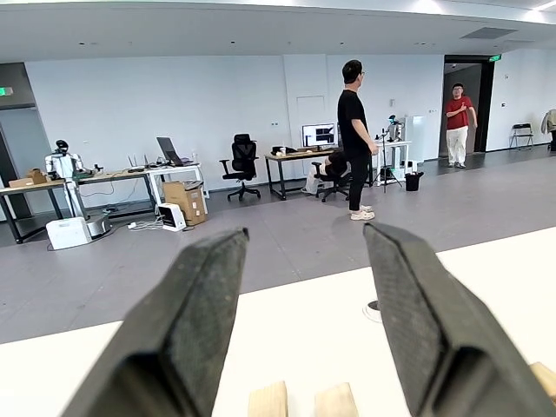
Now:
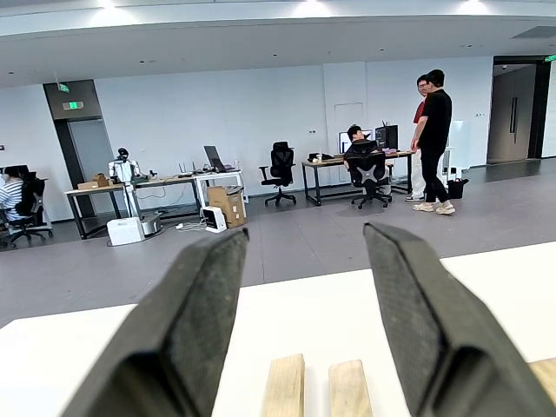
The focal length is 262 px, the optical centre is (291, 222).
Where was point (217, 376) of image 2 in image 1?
on the gripper
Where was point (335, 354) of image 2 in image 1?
[320, 376]
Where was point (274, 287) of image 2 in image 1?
[246, 298]
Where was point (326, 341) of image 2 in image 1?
[308, 360]
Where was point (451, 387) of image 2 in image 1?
on the gripper
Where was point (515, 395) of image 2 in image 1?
on the gripper
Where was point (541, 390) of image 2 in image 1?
on the gripper
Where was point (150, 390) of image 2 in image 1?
on the gripper
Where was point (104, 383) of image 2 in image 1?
on the gripper
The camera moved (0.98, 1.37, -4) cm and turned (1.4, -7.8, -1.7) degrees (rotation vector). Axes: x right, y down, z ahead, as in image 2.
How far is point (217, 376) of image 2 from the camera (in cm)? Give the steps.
In image 1: it moves with the camera, so can't triangulate
Depth ≈ 7.2 cm
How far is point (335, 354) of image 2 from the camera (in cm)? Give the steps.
In image 1: (320, 376)
Lens distortion: small
With the camera's turn undone = (320, 376) rotated by (-1.4, 7.8, 1.7) degrees = (353, 390)
Disparity in y = 390 − 354 = 36 px
Pixels from centre = 390 − 222 = 168 px
Depth = (focal length × move down − pixels from centre × move ahead) ÷ disparity = (262 × 1.37 − 168 × (-4)) ÷ 36 = (358.94 − (-672)) ÷ 36 = 1030.94 ÷ 36 = 28.6 cm
